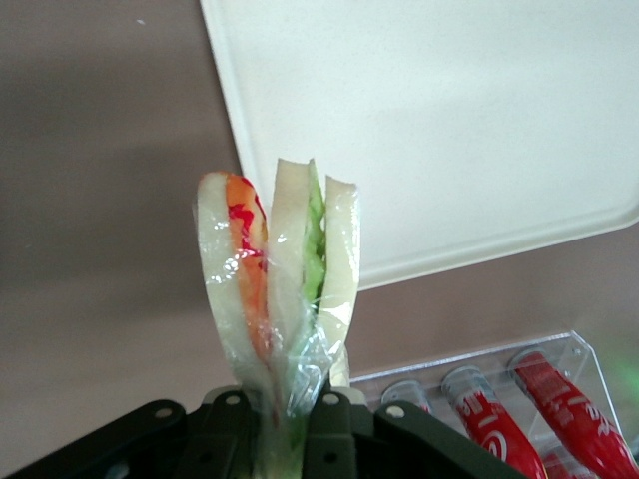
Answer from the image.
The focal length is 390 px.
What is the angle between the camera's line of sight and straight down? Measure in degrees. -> 33
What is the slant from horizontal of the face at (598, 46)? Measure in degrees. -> 1
